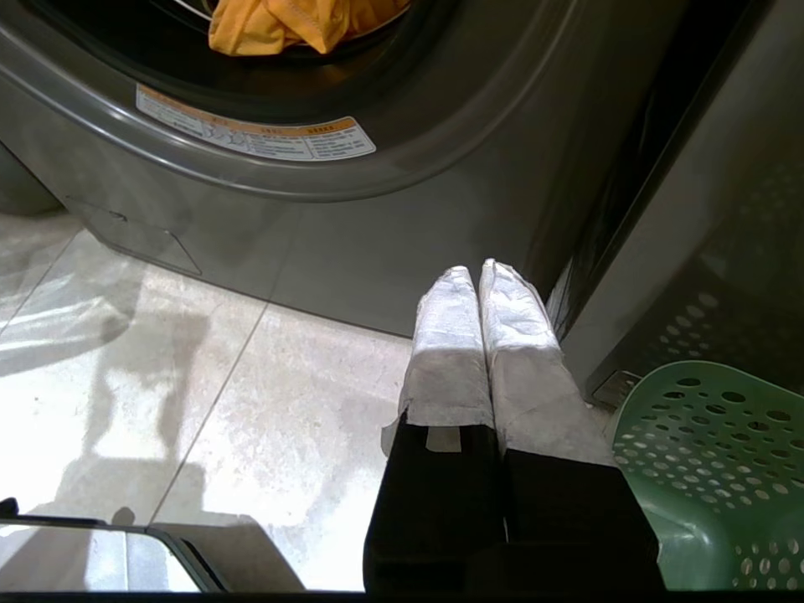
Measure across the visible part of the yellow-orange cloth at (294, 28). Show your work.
Physical size ≈ 15.4 cm
Edges: (210, 28), (376, 28)
Size in pixels = 376 − 210 = 166 px
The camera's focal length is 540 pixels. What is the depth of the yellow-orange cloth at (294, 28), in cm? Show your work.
Distance = focal length × physical size ÷ size in pixels = 540 × 15.4 ÷ 166 = 50.1 cm
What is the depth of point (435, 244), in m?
0.556
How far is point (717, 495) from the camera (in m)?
0.601
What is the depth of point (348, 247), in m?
0.601
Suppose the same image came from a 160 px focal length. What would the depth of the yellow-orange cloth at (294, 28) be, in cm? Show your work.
Distance = focal length × physical size ÷ size in pixels = 160 × 15.4 ÷ 166 = 14.8 cm
